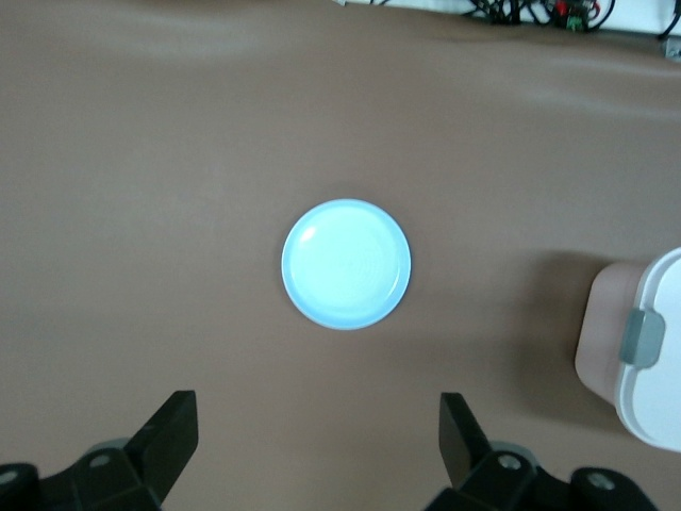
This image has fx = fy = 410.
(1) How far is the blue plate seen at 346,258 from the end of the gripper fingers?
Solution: 44.8 centimetres
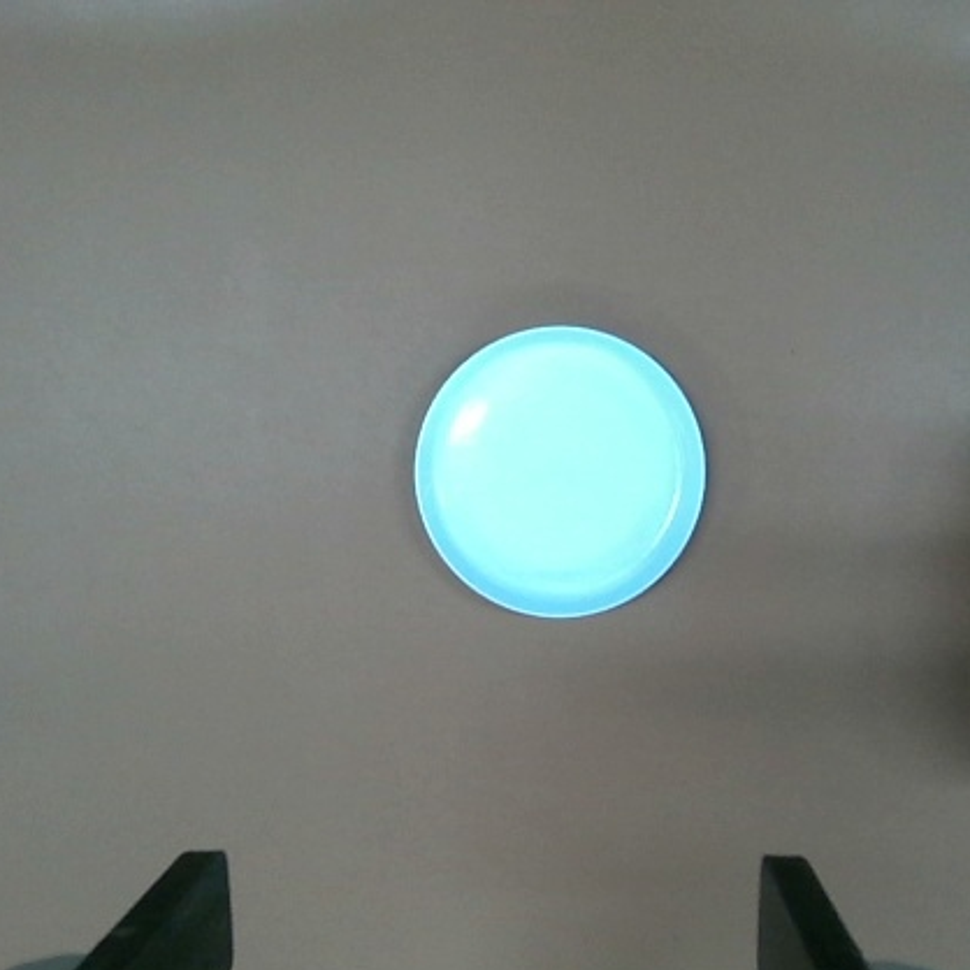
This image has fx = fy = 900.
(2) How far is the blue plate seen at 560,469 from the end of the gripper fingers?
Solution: 44.3 centimetres
